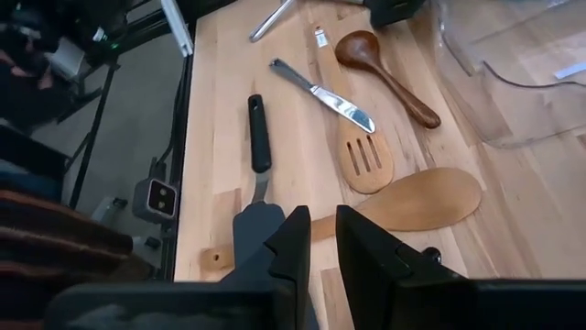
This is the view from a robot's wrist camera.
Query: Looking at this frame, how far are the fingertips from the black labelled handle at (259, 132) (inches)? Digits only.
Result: 11.7
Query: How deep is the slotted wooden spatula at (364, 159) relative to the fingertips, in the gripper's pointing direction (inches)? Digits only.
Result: 8.7
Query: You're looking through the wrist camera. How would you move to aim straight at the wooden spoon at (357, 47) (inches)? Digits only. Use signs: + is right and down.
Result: (+2.7, -2.6)
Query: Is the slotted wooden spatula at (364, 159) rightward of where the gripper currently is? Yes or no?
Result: yes
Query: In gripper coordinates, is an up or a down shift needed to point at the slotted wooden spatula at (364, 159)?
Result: down
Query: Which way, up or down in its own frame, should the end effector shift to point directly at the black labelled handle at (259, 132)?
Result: down
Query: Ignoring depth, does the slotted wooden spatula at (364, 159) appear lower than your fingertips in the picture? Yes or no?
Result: no
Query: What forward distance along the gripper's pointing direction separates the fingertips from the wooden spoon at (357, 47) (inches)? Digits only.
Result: 13.4
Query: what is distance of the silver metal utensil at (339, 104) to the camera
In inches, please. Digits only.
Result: 14.9
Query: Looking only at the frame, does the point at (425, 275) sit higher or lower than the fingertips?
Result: lower
